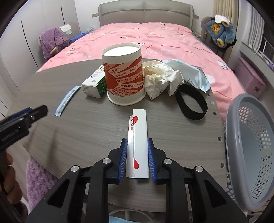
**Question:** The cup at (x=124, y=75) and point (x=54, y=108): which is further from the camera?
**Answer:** point (x=54, y=108)

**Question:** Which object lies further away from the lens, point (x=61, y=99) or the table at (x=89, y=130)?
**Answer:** point (x=61, y=99)

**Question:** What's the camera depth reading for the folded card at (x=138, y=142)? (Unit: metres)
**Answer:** 0.114 metres

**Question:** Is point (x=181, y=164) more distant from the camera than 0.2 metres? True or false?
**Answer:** false

